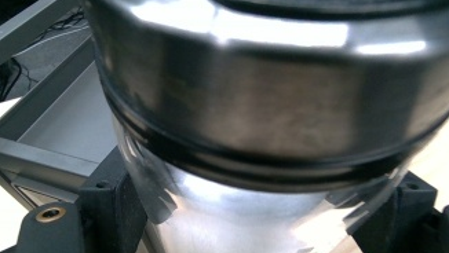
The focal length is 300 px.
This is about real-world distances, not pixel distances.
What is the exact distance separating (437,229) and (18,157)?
179mm

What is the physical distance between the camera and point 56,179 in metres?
0.150

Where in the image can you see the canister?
[268, 113]

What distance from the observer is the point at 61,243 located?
2.19 inches

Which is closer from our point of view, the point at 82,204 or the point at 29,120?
the point at 82,204

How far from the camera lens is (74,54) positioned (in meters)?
0.237

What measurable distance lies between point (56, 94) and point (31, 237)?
190 mm

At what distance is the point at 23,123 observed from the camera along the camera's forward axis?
7.72 inches

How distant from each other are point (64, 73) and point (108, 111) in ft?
0.176

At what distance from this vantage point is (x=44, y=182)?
0.157 meters

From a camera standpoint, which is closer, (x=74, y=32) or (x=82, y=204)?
(x=82, y=204)

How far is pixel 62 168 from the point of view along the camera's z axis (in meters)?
0.142

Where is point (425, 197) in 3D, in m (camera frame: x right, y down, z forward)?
(0.048, 0.017, 0.073)

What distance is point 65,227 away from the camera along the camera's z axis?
60 millimetres

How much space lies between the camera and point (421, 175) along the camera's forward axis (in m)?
0.294

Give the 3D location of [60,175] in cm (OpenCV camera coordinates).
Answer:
(-8.2, 2.4, 14.5)

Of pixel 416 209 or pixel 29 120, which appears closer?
pixel 416 209

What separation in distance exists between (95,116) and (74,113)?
0.053 feet
